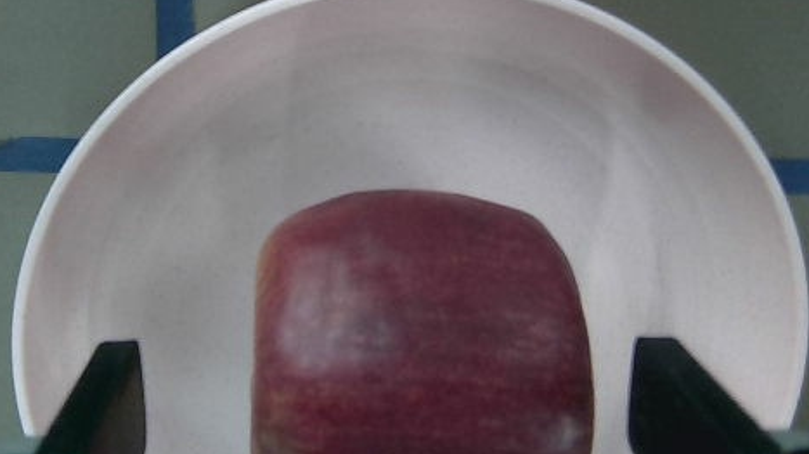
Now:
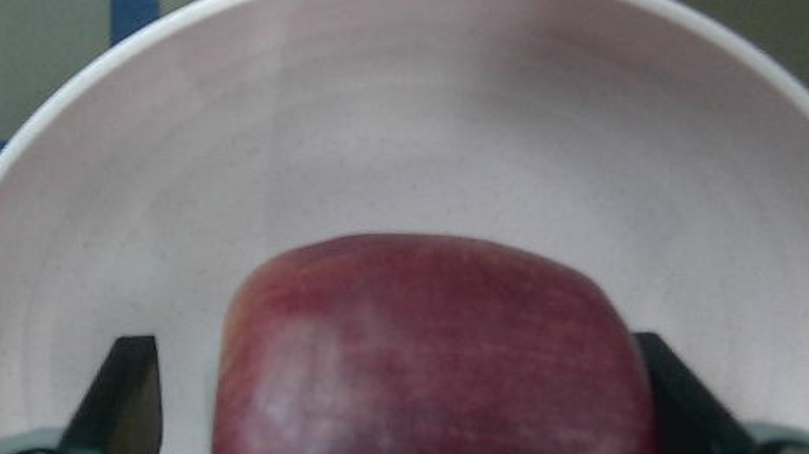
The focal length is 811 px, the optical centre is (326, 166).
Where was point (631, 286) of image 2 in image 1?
[579, 237]
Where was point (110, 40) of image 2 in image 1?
[156, 54]
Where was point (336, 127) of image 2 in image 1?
[337, 116]
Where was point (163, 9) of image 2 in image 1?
[198, 27]
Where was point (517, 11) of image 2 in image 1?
[473, 18]
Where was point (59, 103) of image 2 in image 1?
[124, 101]
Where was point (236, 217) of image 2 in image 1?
[260, 192]
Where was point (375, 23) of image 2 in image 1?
[364, 32]
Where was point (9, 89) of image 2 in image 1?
[75, 96]
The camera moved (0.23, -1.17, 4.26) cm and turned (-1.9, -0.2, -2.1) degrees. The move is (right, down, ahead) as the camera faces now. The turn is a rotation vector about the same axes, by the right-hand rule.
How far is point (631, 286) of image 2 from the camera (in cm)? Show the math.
Same point in image 1: (579, 237)
Lens distortion: small
Without the rotation = (579, 237) rotated by (1.9, 0.2, 2.1) degrees = (579, 219)
Parallax in y = 219 − 286 = -67 px
Pixels from centre = 219 − 166 = 53 px
Depth = (focal length × move down − pixels from centre × move ahead) ÷ parallax = (811 × (-1.17) − 53 × 4.26) ÷ (-67) = (-948.87 − 225.78) ÷ (-67) = -1174.65 ÷ (-67) = 17.5 cm
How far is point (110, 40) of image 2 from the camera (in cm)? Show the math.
Same point in image 1: (156, 54)
Lens distortion: small
Without the rotation = (156, 54) rotated by (1.9, 0.2, 2.1) degrees = (163, 20)
Parallax in x = 163 − 110 = 53 px
Pixels from centre = 163 − 326 = -163 px
Depth = (focal length × move right − pixels from centre × move ahead) ÷ parallax = (811 × 0.23 − (-163) × 4.26) ÷ 53 = (186.53 − (-694.38)) ÷ 53 = 880.91 ÷ 53 = 16.6 cm
